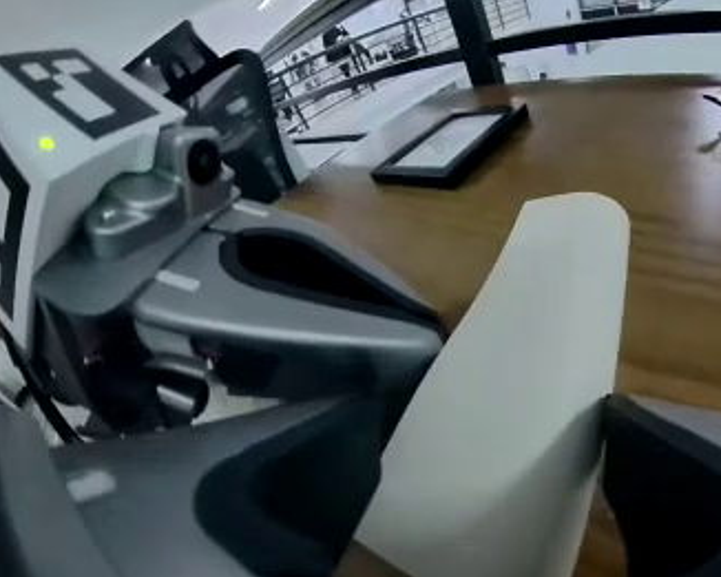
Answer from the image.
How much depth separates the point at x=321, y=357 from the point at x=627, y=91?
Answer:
122 millimeters
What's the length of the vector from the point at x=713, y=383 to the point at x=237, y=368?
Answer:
162 millimeters
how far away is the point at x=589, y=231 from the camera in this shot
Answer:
98 millimeters
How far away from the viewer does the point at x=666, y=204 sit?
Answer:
130 millimeters
